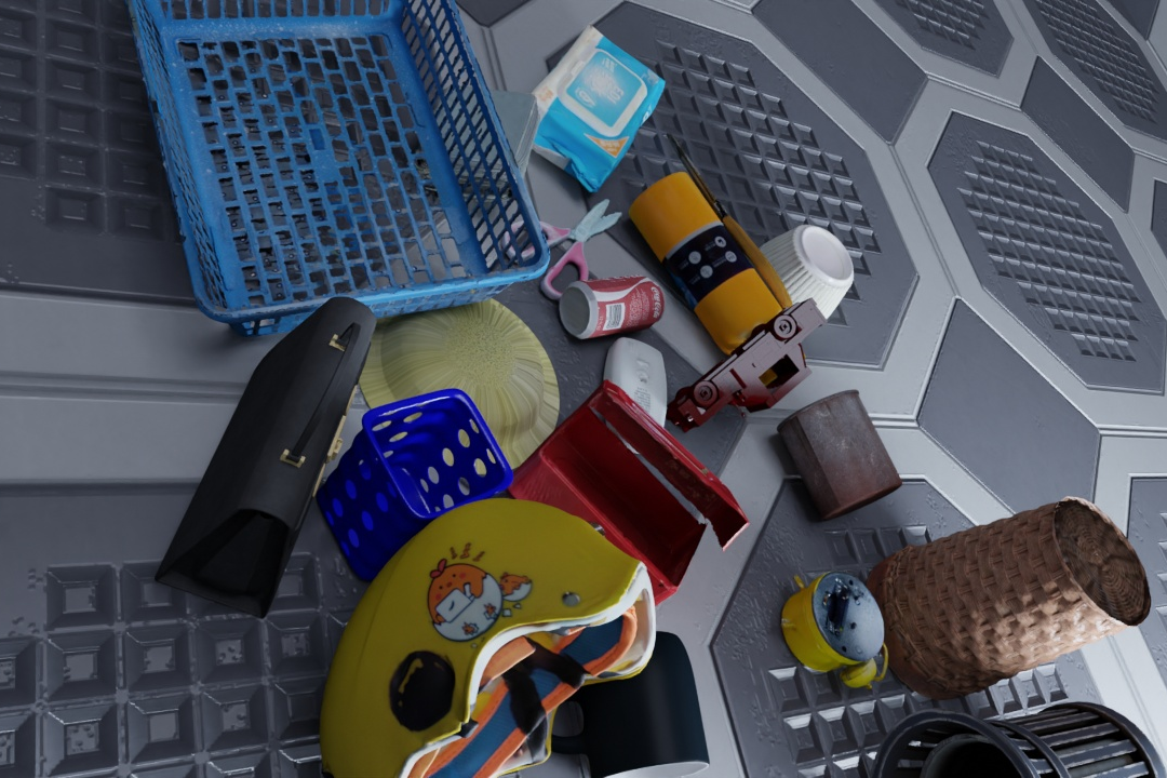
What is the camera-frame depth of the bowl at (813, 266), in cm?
113.9
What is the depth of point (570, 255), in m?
0.977
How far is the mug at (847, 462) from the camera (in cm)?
99.9
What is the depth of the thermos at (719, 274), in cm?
102.9
